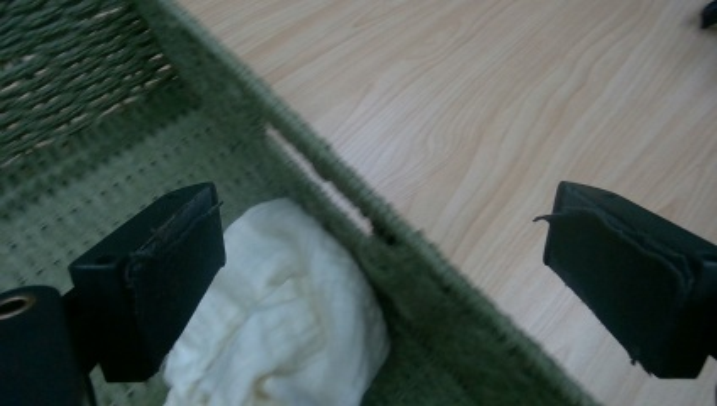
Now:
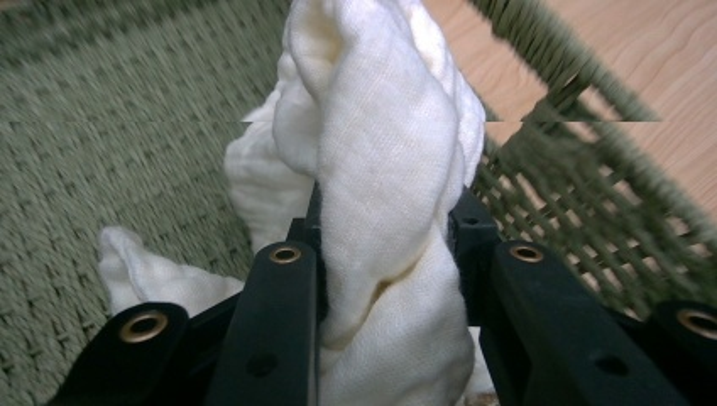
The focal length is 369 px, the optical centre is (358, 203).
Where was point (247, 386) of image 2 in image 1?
on the gripper
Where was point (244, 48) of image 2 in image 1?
[170, 176]
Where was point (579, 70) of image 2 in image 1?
[375, 214]
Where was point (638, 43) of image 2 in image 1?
[540, 88]
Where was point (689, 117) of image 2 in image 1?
[597, 152]
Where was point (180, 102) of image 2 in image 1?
hidden
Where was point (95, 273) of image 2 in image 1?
out of view
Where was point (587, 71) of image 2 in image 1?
[380, 215]
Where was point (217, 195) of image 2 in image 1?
hidden
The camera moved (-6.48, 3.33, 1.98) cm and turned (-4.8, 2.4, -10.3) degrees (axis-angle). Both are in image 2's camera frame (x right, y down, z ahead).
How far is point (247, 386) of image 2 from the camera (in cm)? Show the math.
Match in image 1: it moves with the camera, so can't triangulate
Depth ~ 4.7 cm
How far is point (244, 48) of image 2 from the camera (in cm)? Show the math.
Match in image 1: (170, 176)
Lens distortion: small
Corrected for the turn = (170, 176) rotated by (4.8, -2.4, 10.3) degrees = (158, 108)
Shift in x = 158 - 244 = -86 px
Pixels from centre = 158 - 358 = -200 px
Depth = (focal length * move right - pixels from centre * move ahead) / shift = (369 * (-6.48) - (-200) * 1.98) / (-86) = (-2391.12 - (-396)) / (-86) = -1995.12 / (-86) = 23.2 cm
